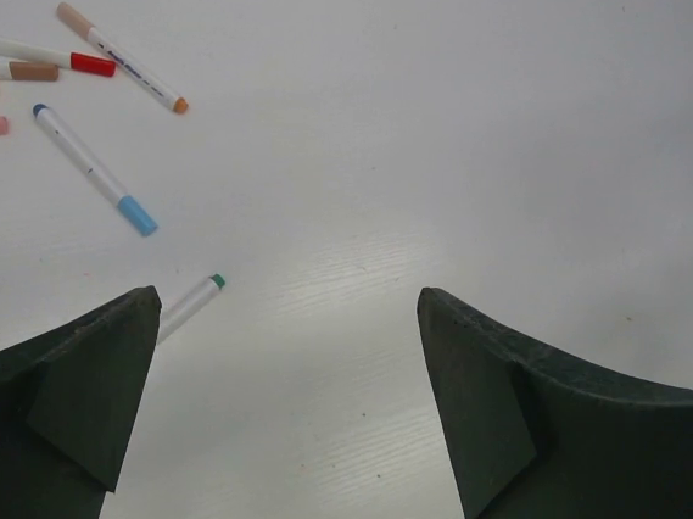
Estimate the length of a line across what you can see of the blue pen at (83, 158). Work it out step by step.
Actual span ≈ 12.2 cm
Endpoints: (35, 106), (151, 232)
Span in pixels = √((151 − 35)² + (232 − 106)²) = 171 px
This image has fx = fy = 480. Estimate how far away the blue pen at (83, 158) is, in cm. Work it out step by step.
Distance from the camera = focal length × actual span ÷ span in pixels = 480 × 12.2 ÷ 171 = 34.2 cm
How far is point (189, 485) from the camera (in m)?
0.32
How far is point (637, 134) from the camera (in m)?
0.50
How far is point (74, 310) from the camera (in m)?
0.32
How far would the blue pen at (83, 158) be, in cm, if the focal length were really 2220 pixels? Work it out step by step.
Distance from the camera = focal length × actual span ÷ span in pixels = 2220 × 12.2 ÷ 171 = 158.4 cm
